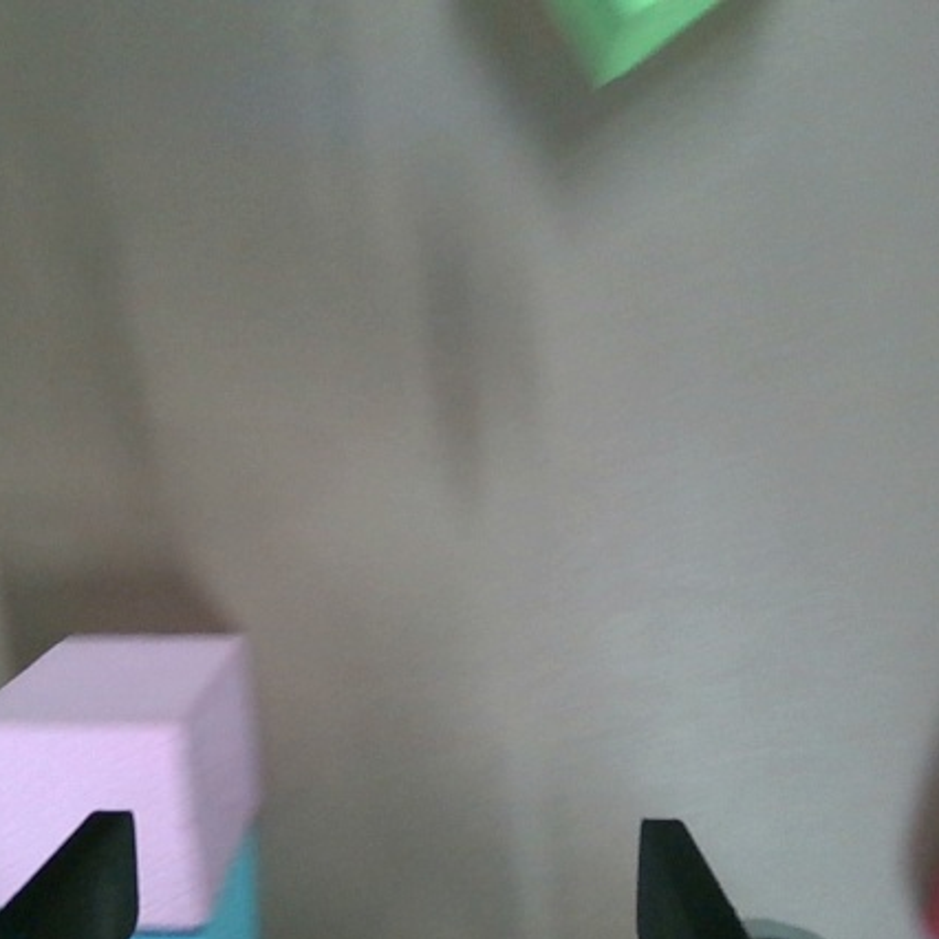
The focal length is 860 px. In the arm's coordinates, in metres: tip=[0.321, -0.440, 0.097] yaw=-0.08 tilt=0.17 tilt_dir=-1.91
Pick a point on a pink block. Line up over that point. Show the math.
Pink block: pixel (120, 721)
Where the gripper would land: (424, 653)
Error right in the picture ≈ -0.070 m
Error up in the picture ≈ 0.008 m (measured in the arm's xy plane; from this camera angle, the point appears below the landing spot)
Picture right, in the arm's axes = (cos(yaw), sin(yaw)) = (cos(-0.08), sin(-0.08)) = (0.997, -0.080)
Picture up, in the arm's axes = (-sin(yaw), cos(yaw)) = (0.080, 0.997)
Move = error right · picture right + error up · picture up = -0.070 · (0.997, -0.080) + 0.008 · (0.080, 0.997) = (-0.069, 0.014) m
Goal = tip + move = (0.321, -0.440) + (-0.069, 0.014) = (0.252, -0.426) m
Length of the move = √((-0.069)² + 0.014²) = 0.070 m
Lined up before the move (within 0.02 m)? 0.070 ≥ 0.02, so no
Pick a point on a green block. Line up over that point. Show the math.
Green block: pixel (616, 34)
Where the gripper would land: (424, 653)
Error right in the picture ≈ 0.049 m
Error up in the picture ≈ 0.163 m
Picture right, in the arm's axes = (cos(yaw), sin(yaw)) = (cos(-0.08), sin(-0.08)) = (0.997, -0.080)
Picture up, in the arm's axes = (-sin(yaw), cos(yaw)) = (0.080, 0.997)
Move = error right · picture right + error up · picture up = 0.049 · (0.997, -0.080) + 0.163 · (0.080, 0.997) = (0.062, 0.159) m
Goal = tip + move = (0.321, -0.440) + (0.062, 0.159) = (0.383, -0.281) m
Length of the move = √(0.062² + 0.159²) = 0.171 m
Lined up before the move (within 0.02 m)? 0.171 ≥ 0.02, so no
